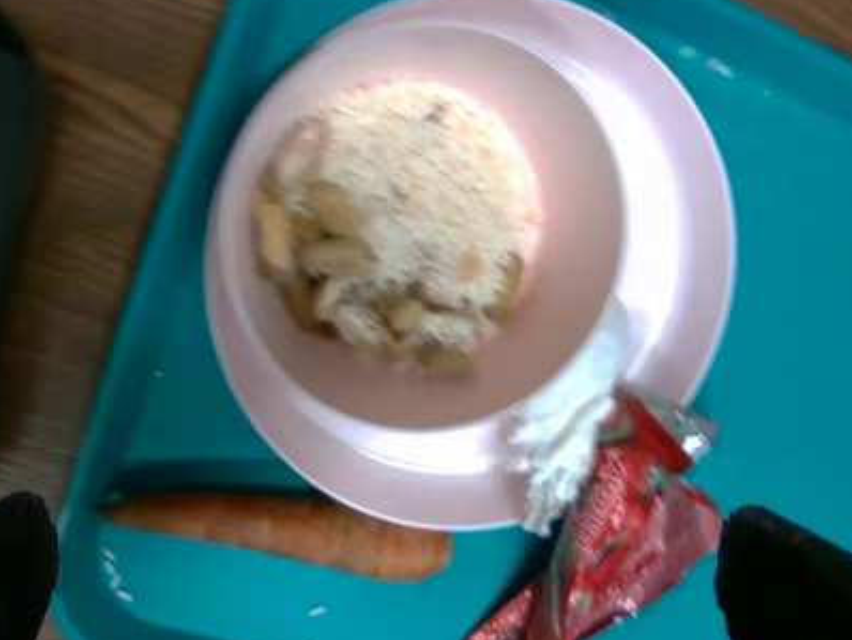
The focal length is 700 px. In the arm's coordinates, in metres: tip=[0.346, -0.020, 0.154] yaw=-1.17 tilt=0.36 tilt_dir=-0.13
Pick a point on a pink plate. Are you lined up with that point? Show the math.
Pink plate: at (675, 230)
Spot straight below the gripper: (310, 333)
Offset right in the image ≈ 0.137 m
Offset up in the image ≈ 0.031 m
Image right, in the arm's axes = (cos(yaw), sin(yaw)) = (cos(-1.17), sin(-1.17)) = (0.390, -0.921)
Image up, in the arm's axes = (-sin(yaw), cos(yaw)) = (0.921, 0.390)
Move = offset right × image right + offset up × image up = 0.137 × (0.390, -0.921) + 0.031 × (0.921, 0.390) = (0.082, -0.114) m
Target = tip + move = (0.346, -0.020) + (0.082, -0.114) = (0.428, -0.134) m
Length of the move = √(0.082² + (-0.114)²) = 0.140 m
Lined up (within 0.02 m)? 0.140 ≥ 0.02, so no
